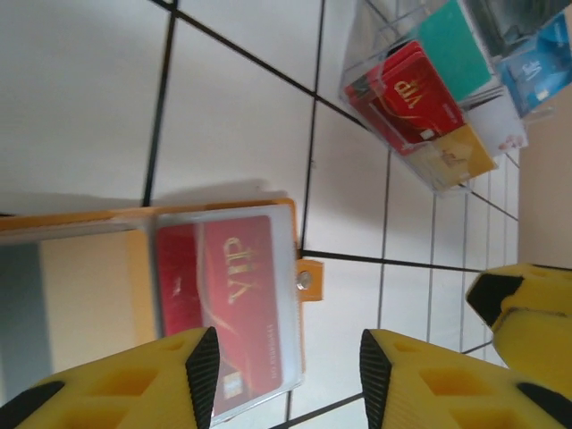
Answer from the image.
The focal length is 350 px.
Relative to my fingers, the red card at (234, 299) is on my left.
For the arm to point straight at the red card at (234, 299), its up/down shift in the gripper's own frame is 3 cm down.
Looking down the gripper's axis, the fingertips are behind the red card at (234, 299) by 6 cm.
